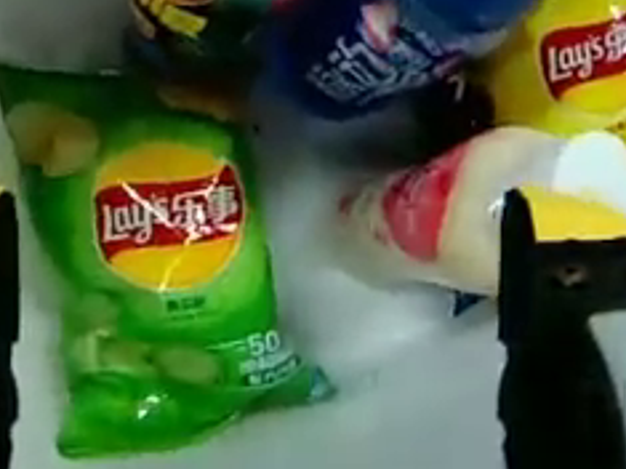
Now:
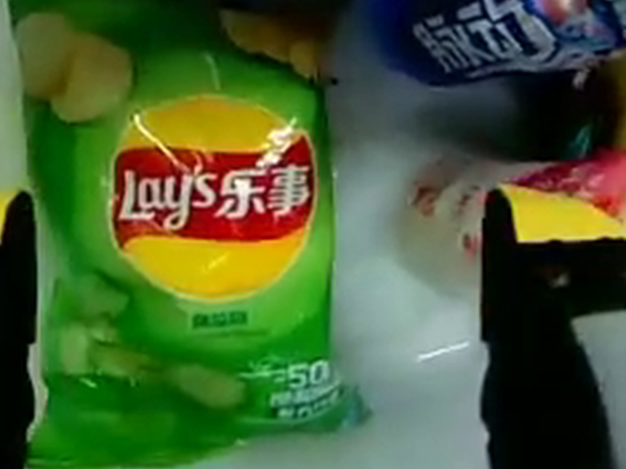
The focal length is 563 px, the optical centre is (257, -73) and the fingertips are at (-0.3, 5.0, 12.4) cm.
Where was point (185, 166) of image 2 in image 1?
[144, 195]
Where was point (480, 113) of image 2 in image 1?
[389, 135]
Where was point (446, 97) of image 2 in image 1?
[358, 127]
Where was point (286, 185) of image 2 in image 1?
[219, 200]
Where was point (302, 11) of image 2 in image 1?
[209, 78]
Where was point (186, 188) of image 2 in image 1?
[147, 210]
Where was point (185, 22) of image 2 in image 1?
[130, 95]
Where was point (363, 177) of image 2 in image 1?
[297, 198]
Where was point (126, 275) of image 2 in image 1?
[116, 285]
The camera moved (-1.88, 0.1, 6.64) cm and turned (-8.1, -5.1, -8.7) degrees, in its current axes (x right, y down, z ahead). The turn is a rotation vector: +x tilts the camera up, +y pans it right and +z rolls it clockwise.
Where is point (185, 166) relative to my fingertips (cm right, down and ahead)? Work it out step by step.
Match in image 1: (144, 195)
Lens distortion: too large to triangulate
Depth ≈ 15.1 cm
Right of the camera ≈ -2.1 cm
Down from the camera ≈ 6.9 cm
Offset = (right, down, depth) − fingertips = (-2.1, 6.9, 15.1) − (-0.3, 5.0, 12.4) = (-1.8, 1.9, 2.7) cm
Between the fingers? no
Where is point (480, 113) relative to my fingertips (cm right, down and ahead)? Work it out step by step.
Match in image 1: (389, 135)
Lens distortion: too large to triangulate
Depth ≈ 23.8 cm
Right of the camera ≈ 10.4 cm
Down from the camera ≈ 8.7 cm
Offset = (right, down, depth) − fingertips = (10.4, 8.7, 23.8) − (-0.3, 5.0, 12.4) = (10.7, 3.7, 11.4) cm
Between the fingers? no
